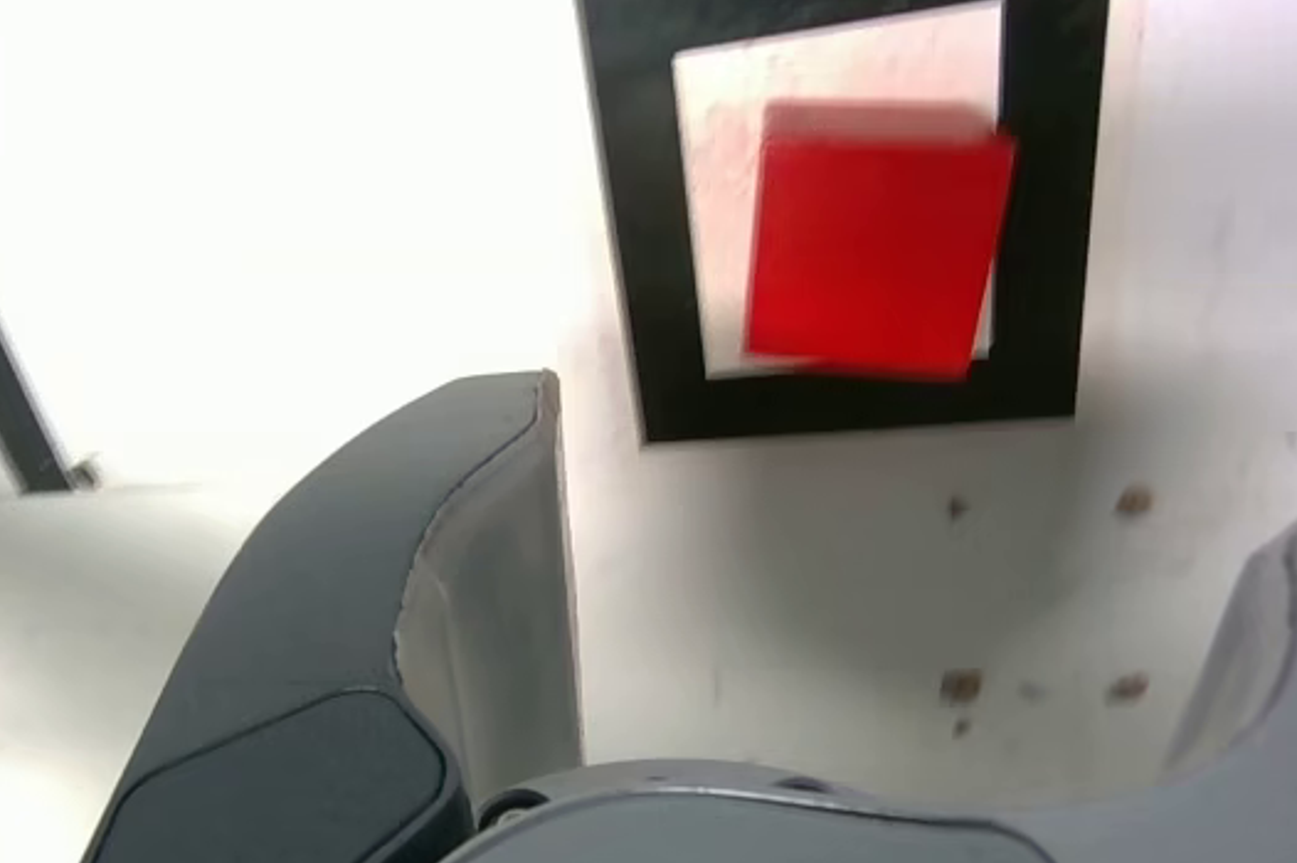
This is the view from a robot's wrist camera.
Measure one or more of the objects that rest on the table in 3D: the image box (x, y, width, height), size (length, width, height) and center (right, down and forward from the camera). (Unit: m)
- red cube: [745, 101, 271, 279], [0.042, 0.040, 0.041], [0.040, -0.039, 0.189] m

